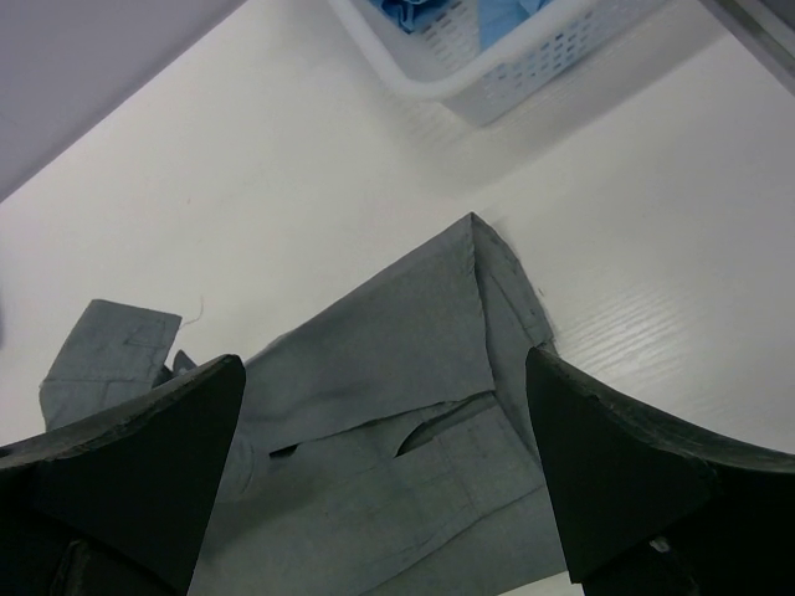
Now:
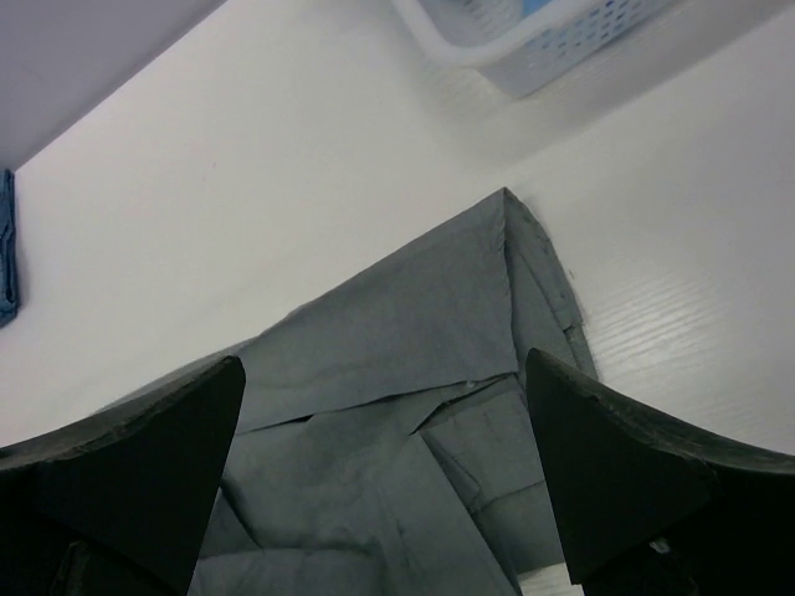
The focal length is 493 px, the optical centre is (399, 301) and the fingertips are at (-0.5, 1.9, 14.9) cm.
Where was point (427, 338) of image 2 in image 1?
[405, 362]
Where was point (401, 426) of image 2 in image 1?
[385, 449]
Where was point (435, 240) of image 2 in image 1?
[409, 265]
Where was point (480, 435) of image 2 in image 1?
[465, 452]
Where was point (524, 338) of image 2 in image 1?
[499, 356]
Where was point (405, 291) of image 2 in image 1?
[381, 317]
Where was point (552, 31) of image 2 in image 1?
[506, 64]
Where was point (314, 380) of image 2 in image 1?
[297, 410]
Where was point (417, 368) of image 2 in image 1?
[397, 391]
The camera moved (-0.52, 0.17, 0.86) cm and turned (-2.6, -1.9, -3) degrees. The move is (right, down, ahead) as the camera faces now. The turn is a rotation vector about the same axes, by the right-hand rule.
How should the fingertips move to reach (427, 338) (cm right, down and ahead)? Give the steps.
Same point in image 1: (405, 362)
Lens distortion: small
With the camera's turn undone = (405, 362) rotated by (2.6, 1.9, 3) degrees = (419, 340)
Disparity in x = 419 − 427 = -8 px, too small to triangulate
Estimated depth ≈ 34.4 cm
Right of the camera = (x − centre x) × depth ÷ focal length = (427 − 399) × 34.4 ÷ 493 = 2.0 cm
Down from the camera = (y − centre y) × depth ÷ focal length = (338 − 301) × 34.4 ÷ 493 = 2.6 cm
From the fingertips = (right, down, depth) − fingertips = (2.0, 2.6, 34.4) − (-0.5, 1.9, 14.9) = (2.5, 0.7, 19.5) cm
Is that point where the fingertips would close? no
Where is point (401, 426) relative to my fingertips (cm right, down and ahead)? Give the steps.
Same point in image 1: (385, 449)
Lens distortion: small
With the camera's turn undone = (385, 449) rotated by (2.6, 1.9, 3) degrees = (394, 424)
Disparity in x = 394 − 401 = -7 px, too small to triangulate
Estimated depth ≈ 33.6 cm
Right of the camera = (x − centre x) × depth ÷ focal length = (401 − 399) × 33.6 ÷ 493 = 0.1 cm
Down from the camera = (y − centre y) × depth ÷ focal length = (426 − 301) × 33.6 ÷ 493 = 8.5 cm
From the fingertips = (right, down, depth) − fingertips = (0.1, 8.5, 33.6) − (-0.5, 1.9, 14.9) = (0.6, 6.6, 18.7) cm
Is that point where the fingertips would close? no
